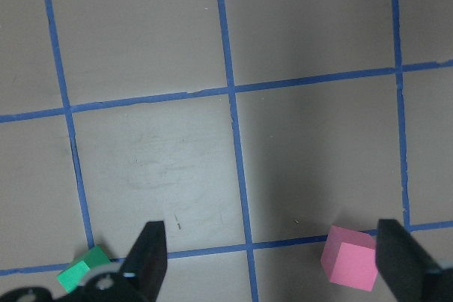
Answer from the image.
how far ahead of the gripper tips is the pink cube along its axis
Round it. around 28cm
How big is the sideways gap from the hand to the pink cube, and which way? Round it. right: 12cm
